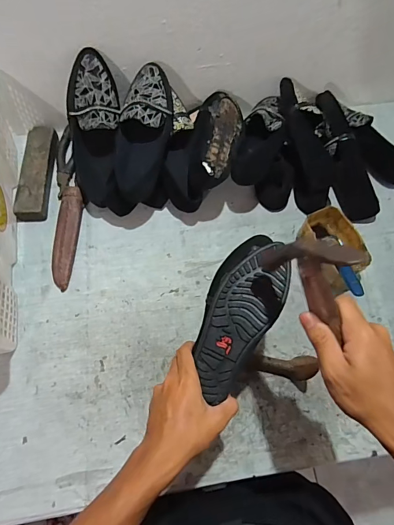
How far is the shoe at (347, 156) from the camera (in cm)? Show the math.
Opposite edges: (317, 94), (366, 222)
Physical size parallel to the image plane ≈ 26.0 cm
Size in pixels = sqrt((366 - 317)^2 + (222 - 94)^2) = 137 px
Focal length ≈ 370 px
Depth = focal length * physical size / size in pixels = 370 * 26.0 / 137 = 70.2 cm
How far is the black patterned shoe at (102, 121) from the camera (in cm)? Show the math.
Opposite edges: (89, 47), (115, 214)
Physical size parallel to the image plane ≈ 29.5 cm
Size in pixels = sqrt((115 - 89)^2 + (214 - 47)^2) = 169 px
Depth = focal length * physical size / size in pixels = 370 * 29.5 / 169 = 64.6 cm
